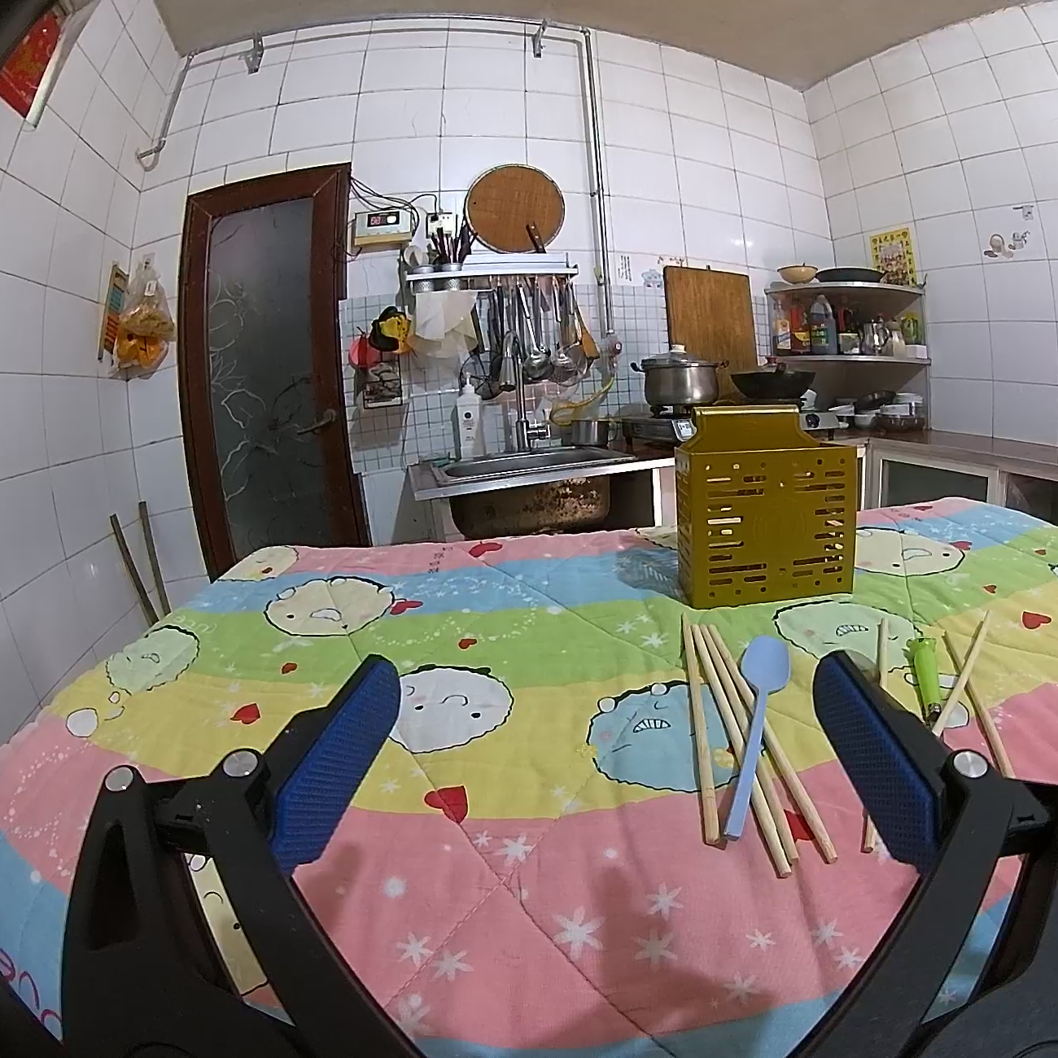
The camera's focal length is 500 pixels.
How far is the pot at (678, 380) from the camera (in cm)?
162.0
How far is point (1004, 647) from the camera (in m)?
0.270
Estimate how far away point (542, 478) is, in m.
1.190
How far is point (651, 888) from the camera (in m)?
0.156
